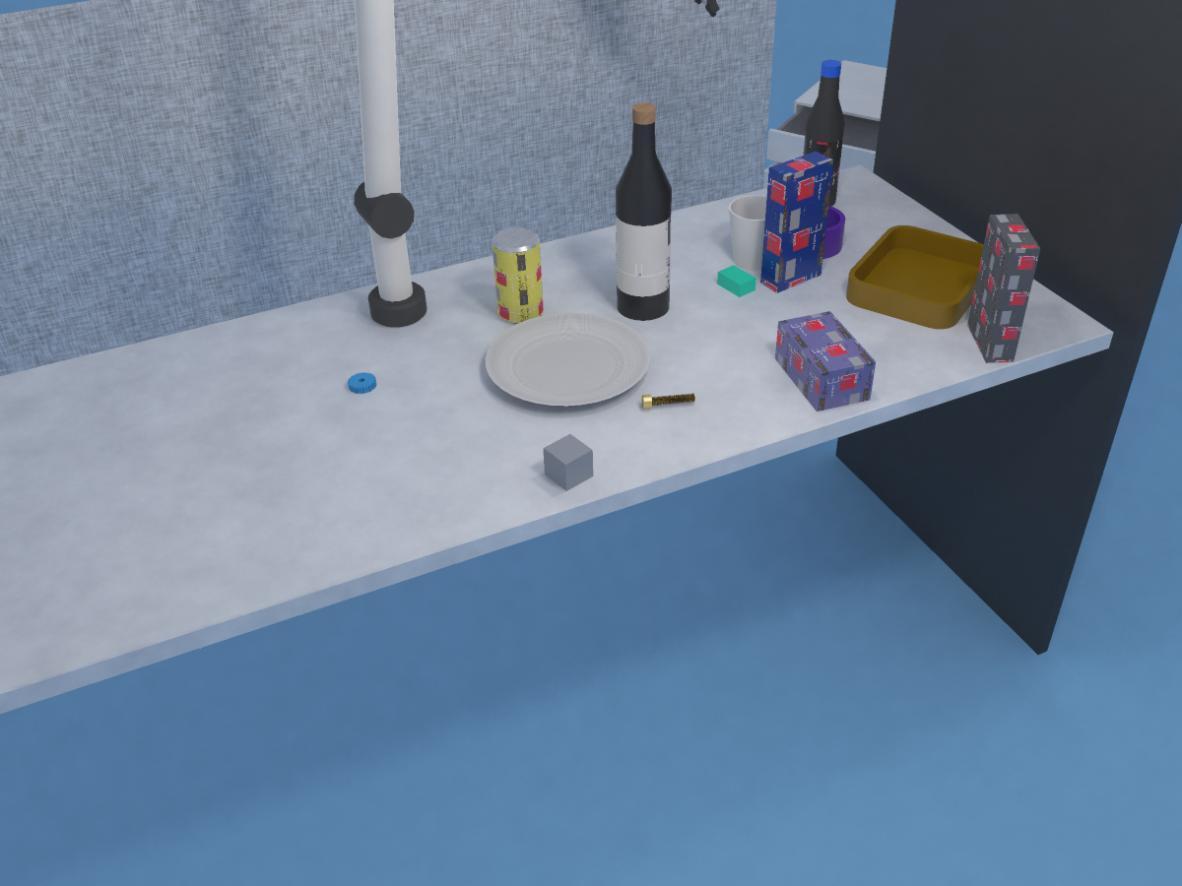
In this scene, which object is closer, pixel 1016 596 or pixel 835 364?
pixel 835 364

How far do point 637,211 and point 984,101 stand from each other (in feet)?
2.000

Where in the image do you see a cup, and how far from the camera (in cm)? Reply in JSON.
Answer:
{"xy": [748, 230], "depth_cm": 175.6}

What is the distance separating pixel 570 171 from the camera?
2211 mm

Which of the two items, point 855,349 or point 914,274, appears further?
point 914,274

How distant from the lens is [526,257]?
1637mm

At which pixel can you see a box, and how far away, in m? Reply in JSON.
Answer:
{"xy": [796, 221], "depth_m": 1.694}

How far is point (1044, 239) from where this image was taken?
69.91 inches

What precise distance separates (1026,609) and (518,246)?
1.106 m

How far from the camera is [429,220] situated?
2142 millimetres

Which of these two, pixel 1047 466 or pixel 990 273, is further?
pixel 1047 466

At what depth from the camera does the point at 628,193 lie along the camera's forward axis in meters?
1.590

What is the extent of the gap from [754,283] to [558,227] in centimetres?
62.5

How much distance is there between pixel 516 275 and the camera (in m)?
1.649

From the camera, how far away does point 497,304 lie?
1703mm

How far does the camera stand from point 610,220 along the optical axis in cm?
231.0

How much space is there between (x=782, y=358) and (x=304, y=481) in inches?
25.15

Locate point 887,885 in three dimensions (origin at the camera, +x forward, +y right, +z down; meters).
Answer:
(1.738, 0.431, 0.643)

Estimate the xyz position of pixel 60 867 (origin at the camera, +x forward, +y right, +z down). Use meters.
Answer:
(1.793, -0.794, 0.637)
